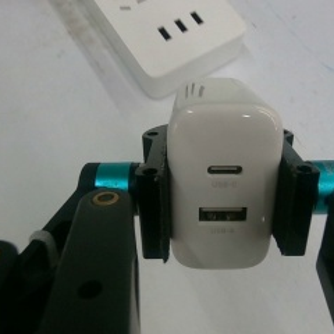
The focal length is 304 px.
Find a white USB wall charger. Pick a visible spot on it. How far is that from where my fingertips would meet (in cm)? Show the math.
Where the fingertips would meet: at (214, 184), depth ~ 11.2 cm
White USB wall charger: at (223, 184), depth ~ 8.9 cm
Forward = object depth - fingertip depth = 8.9 - 11.2 = -2.3 cm
Right of the fingertips ~ 0.1 cm
Down from the fingertips ~ -0.1 cm
Straight-line distance = sqrt(forward**2 + right**2 + down**2) = sqrt((-2.3)**2 + 0.1**2 + (-0.1)**2) = 2.3 cm
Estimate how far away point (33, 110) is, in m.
0.22
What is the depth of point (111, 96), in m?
0.23
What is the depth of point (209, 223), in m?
0.09
